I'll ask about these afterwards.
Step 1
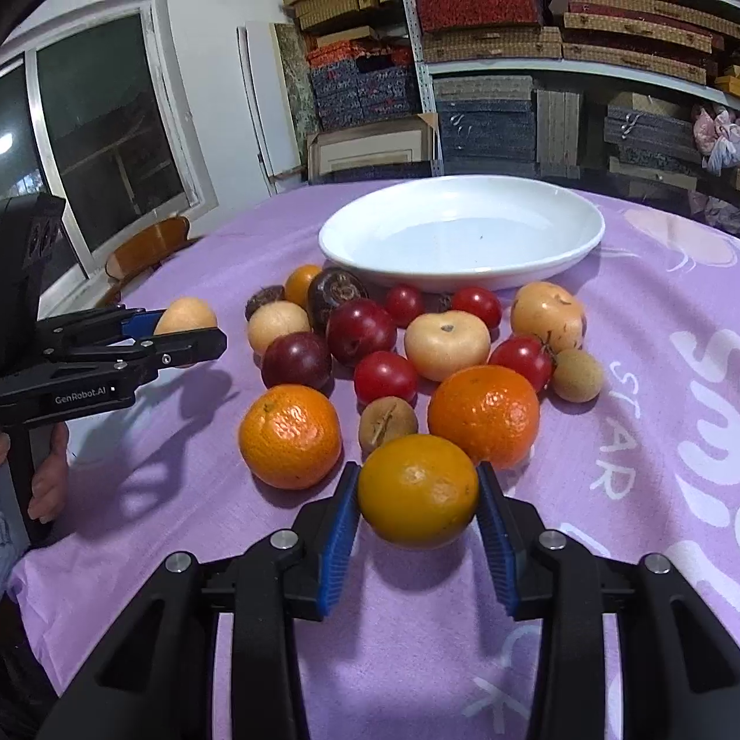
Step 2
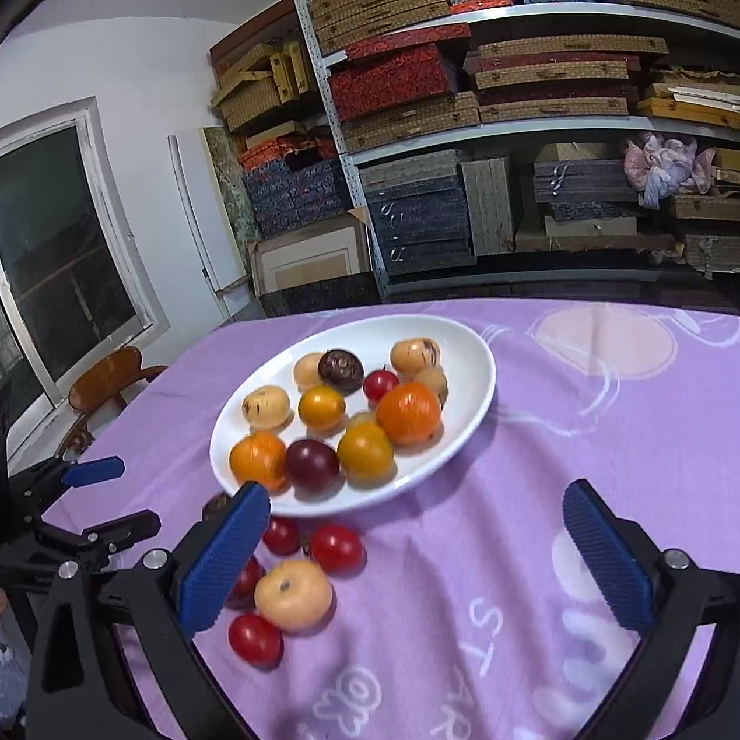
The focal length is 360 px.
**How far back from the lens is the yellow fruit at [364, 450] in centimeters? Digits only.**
22.3

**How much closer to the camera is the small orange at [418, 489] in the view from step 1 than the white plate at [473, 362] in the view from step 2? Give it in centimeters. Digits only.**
20.0

